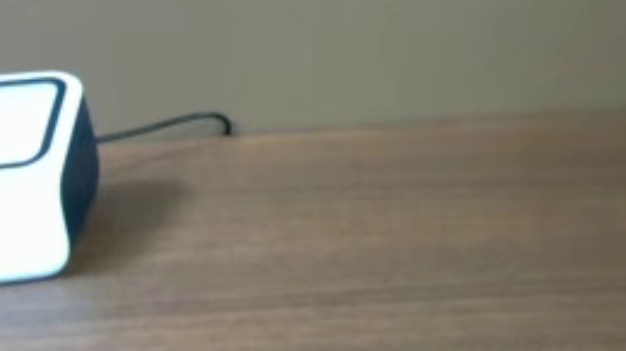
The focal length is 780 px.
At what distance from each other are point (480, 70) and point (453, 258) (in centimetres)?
20.9

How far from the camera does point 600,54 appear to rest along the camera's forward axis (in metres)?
0.586

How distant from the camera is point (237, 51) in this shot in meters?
0.616

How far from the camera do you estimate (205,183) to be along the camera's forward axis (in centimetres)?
57.2

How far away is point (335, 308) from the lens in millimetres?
422

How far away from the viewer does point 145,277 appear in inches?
18.76

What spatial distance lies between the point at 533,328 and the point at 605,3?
0.301 metres

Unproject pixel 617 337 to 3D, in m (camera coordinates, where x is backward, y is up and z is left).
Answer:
(-0.365, -0.080, -0.149)

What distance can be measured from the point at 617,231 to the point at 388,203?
149mm

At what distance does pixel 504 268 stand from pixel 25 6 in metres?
0.405

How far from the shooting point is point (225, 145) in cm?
62.8

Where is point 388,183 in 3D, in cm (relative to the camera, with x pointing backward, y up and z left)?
(-54.1, -0.6, -5.5)

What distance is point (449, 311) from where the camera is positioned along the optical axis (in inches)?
15.95

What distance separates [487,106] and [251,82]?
0.614ft

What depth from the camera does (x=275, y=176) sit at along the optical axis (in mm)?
570

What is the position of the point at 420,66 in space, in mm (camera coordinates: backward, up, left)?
(-606, 86, -86)

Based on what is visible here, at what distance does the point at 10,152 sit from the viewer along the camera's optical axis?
491mm
